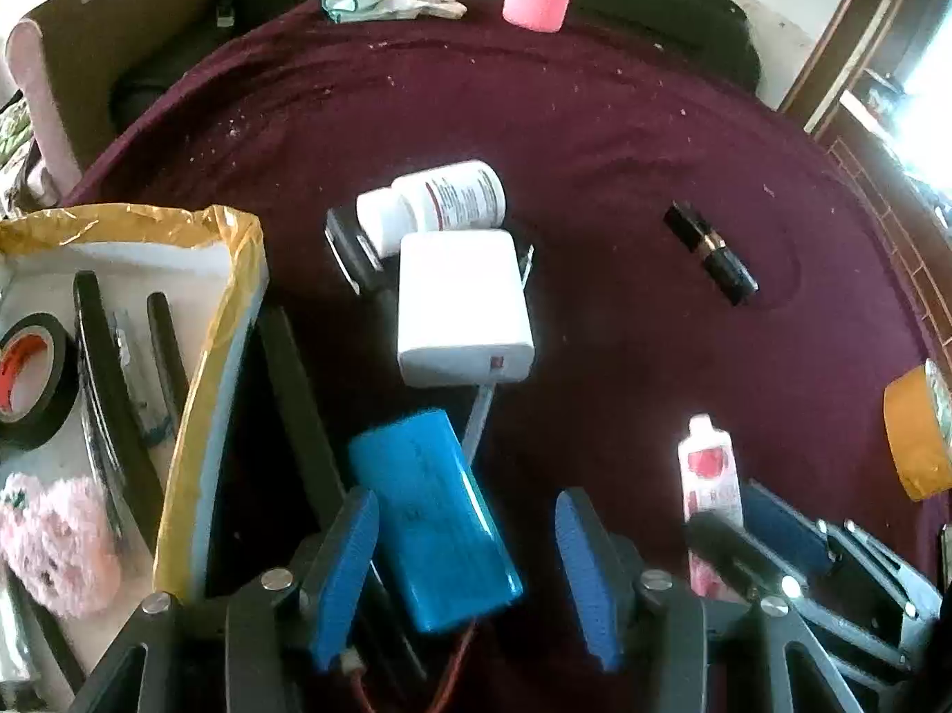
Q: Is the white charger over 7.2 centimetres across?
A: no
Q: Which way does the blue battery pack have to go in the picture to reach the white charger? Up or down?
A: up
